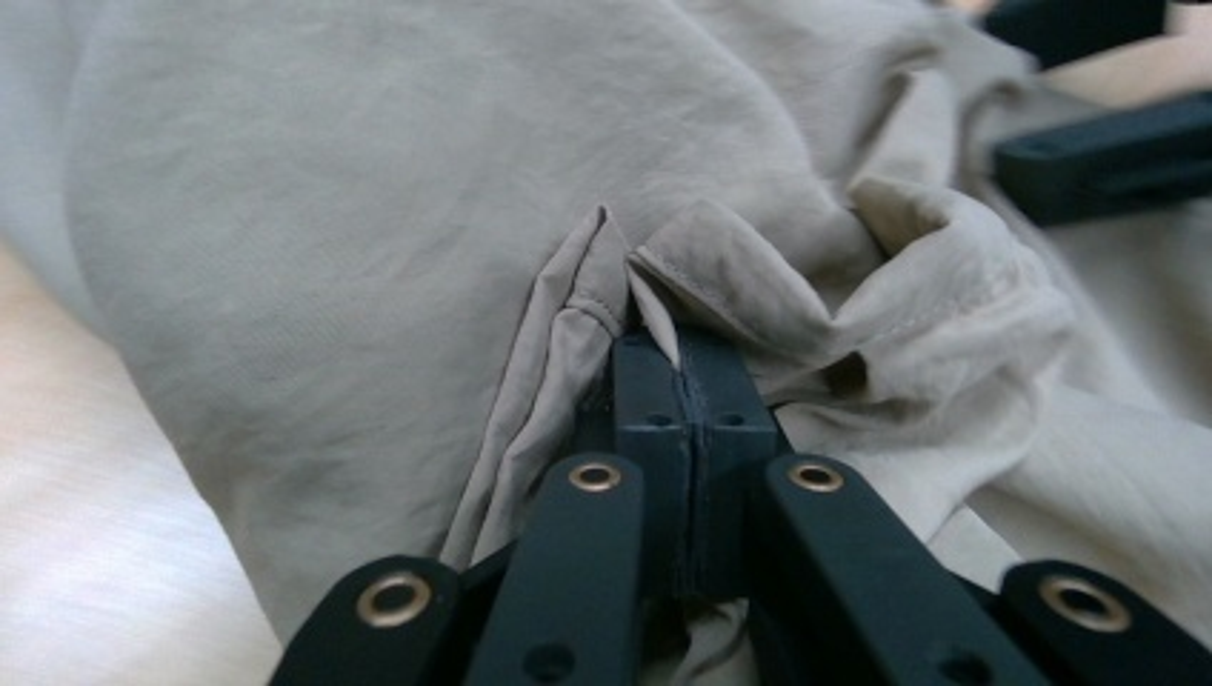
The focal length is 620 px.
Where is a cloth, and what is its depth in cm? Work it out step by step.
Position in the image: (373, 201)
Edge pixels: (92, 320), (1099, 320)
Apparent size = 1099 - 92 = 1007 px
Real size ≈ 19.0 cm
Distance = focal length · real size / apparent size = 620 · 19.0 / 1007 = 11.7 cm
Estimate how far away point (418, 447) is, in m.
0.10
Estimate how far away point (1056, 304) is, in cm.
9.9
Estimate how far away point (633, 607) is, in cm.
5.3
